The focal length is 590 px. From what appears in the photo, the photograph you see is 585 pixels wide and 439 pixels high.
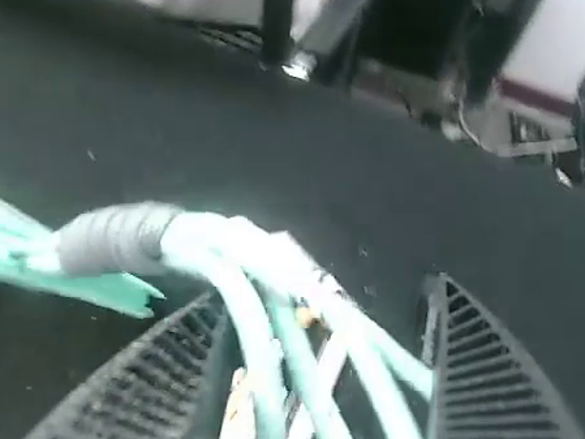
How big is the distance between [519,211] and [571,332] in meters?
0.103

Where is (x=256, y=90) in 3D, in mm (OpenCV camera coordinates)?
(-32, -112, 510)

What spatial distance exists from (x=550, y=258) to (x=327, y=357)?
0.635 ft

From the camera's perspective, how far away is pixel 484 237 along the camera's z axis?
0.446 m

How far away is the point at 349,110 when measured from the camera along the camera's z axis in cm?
51.1

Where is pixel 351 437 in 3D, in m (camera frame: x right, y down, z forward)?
(0.034, 0.124, 0.344)

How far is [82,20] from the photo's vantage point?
21.07 inches

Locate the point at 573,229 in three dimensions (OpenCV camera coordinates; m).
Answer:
(0.220, 0.008, 0.462)

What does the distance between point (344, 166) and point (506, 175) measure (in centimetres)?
13.7

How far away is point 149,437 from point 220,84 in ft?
1.475

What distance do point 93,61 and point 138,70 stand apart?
39mm

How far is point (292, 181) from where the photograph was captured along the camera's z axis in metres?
0.453

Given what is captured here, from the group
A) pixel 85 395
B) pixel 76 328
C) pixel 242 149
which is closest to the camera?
pixel 85 395

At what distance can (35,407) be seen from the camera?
0.332 metres

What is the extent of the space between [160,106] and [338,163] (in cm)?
15.2

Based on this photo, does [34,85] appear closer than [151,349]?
No

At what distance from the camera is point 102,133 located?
1.495 ft

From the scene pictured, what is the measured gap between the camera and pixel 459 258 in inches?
16.96

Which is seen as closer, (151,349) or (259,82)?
(151,349)

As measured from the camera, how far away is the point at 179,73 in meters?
0.509

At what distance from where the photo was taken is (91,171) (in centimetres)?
43.3

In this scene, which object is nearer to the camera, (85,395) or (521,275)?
(85,395)

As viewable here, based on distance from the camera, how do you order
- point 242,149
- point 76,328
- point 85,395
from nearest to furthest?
point 85,395, point 76,328, point 242,149
